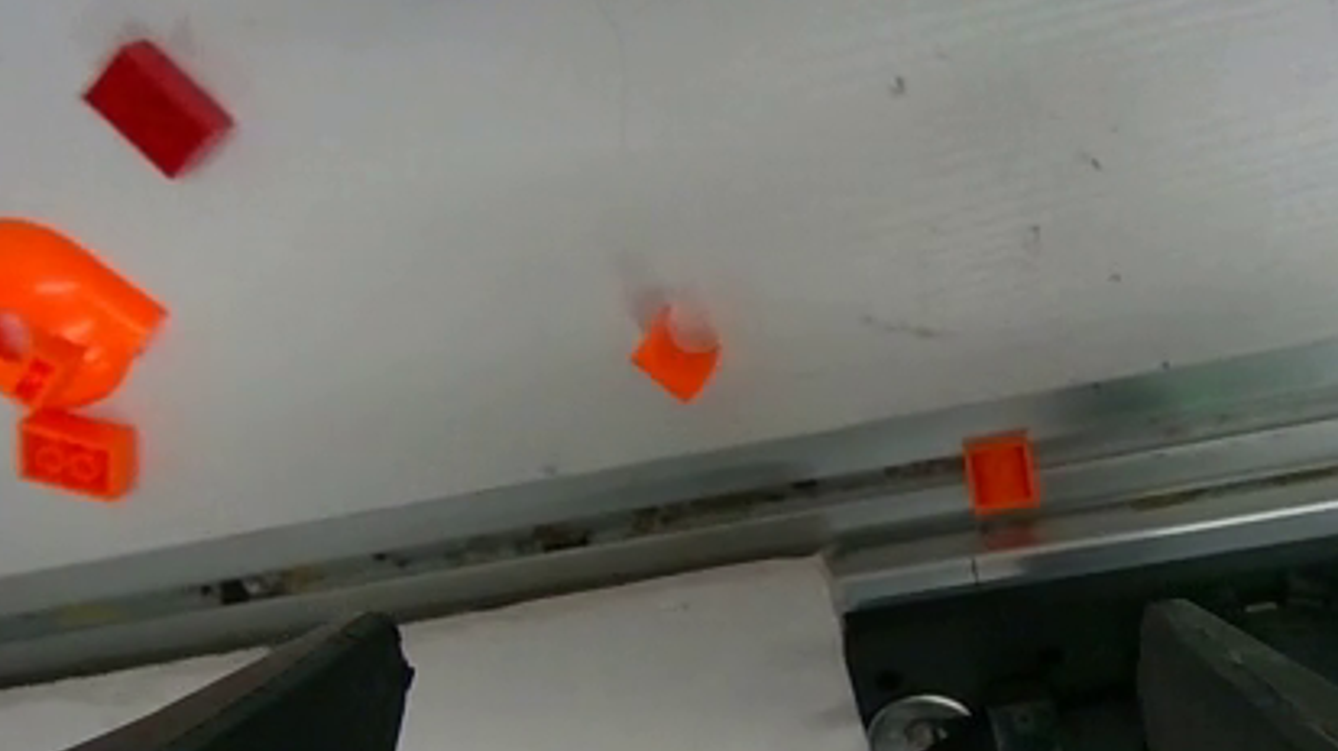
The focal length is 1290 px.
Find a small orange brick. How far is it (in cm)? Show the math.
Location: (76, 454)
Edge pixels: (20, 444), (134, 465)
Size in pixels = sqrt((134 - 20)^2 + (465 - 444)^2) = 116 px
True size ≈ 2.6 cm
Depth = focal length * true size / size in pixels = 1290 * 2.6 / 116 = 28.9 cm
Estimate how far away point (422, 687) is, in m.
0.338
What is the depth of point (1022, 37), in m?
0.253
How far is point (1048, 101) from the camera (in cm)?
25.9
